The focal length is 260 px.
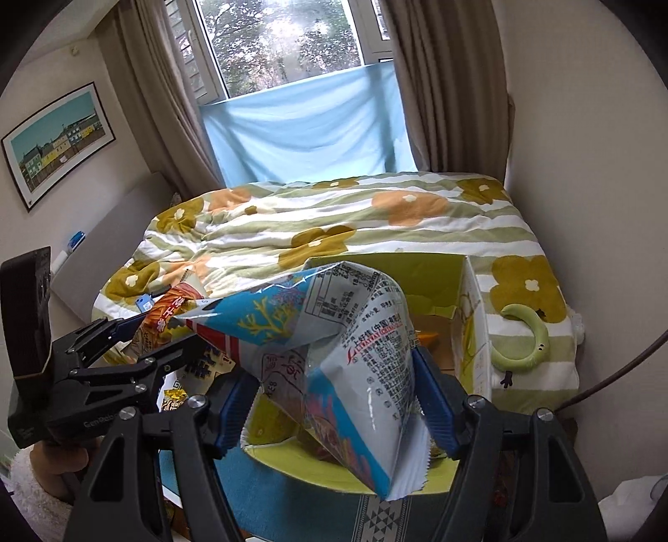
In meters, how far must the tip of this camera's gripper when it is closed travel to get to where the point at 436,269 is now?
0.27

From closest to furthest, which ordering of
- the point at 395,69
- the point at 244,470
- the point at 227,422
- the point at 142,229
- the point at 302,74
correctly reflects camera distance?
the point at 227,422
the point at 244,470
the point at 395,69
the point at 302,74
the point at 142,229

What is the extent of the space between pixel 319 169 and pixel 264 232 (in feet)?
2.00

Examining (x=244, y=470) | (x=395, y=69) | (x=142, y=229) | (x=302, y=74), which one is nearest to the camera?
(x=244, y=470)

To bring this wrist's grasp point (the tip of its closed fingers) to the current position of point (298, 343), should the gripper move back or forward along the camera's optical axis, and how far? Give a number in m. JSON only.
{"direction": "back", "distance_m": 0.037}

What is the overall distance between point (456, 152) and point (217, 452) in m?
1.37

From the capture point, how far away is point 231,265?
910 millimetres

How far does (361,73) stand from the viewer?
93.1 centimetres

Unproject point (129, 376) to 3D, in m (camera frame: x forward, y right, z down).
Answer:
(0.090, -0.101, 0.045)

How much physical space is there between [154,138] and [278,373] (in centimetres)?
168.9

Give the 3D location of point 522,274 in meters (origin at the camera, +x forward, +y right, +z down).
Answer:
(0.570, 0.515, -0.031)

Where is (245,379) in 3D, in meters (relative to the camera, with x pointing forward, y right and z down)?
(0.091, -0.035, 0.036)

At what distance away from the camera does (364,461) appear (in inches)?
2.82

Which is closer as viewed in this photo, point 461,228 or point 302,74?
point 461,228

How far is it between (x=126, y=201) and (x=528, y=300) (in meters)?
1.81

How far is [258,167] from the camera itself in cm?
139.4

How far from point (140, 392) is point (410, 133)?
4.225 ft

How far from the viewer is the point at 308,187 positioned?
117.6 cm

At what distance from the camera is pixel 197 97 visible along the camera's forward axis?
1047 mm

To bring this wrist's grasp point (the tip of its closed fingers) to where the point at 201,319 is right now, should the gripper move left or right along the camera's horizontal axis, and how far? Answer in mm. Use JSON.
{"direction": "left", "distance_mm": 50}

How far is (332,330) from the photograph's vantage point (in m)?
0.09

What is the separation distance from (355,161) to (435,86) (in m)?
0.62

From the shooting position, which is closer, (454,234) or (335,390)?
(335,390)

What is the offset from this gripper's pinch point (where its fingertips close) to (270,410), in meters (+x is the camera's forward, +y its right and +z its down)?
(0.133, -0.075, 0.106)

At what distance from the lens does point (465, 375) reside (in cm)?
27.3

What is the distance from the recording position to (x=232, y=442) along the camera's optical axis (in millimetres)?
70

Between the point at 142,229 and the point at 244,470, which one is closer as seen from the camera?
the point at 244,470
